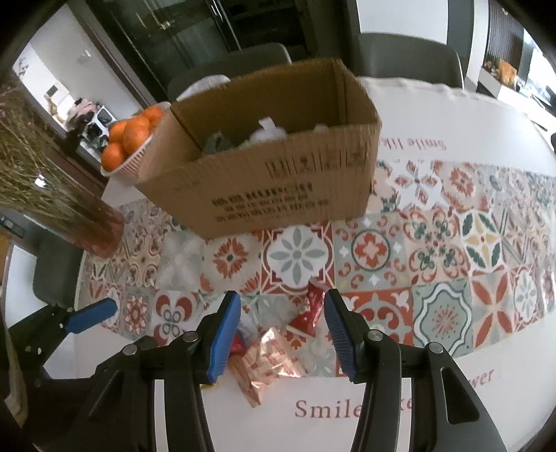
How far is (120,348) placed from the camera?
27.5 centimetres

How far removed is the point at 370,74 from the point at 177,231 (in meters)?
0.587

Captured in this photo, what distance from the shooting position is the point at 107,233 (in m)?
0.342

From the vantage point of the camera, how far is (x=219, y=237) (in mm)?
304

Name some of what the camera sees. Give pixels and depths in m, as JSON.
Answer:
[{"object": "cardboard box", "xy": [264, 174], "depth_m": 0.179}, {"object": "red bar wrapper", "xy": [309, 309], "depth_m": 0.218}, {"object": "copper foil packet", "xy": [268, 362], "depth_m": 0.194}]

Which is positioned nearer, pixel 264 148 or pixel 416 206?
pixel 264 148

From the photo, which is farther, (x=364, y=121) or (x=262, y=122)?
(x=262, y=122)

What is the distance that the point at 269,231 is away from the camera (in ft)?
0.942

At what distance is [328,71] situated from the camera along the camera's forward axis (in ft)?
0.648

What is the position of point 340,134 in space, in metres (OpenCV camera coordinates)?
(0.043, -0.076, 0.138)

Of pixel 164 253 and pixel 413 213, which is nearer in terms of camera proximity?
pixel 413 213

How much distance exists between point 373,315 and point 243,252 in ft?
0.598

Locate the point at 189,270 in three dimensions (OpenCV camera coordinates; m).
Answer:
(-0.136, 0.046, 0.296)

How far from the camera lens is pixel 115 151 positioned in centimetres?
34.4

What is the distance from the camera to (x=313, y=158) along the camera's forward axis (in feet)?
0.533

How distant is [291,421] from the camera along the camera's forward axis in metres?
0.186

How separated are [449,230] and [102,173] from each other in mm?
710

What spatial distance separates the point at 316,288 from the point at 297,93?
24.3 centimetres
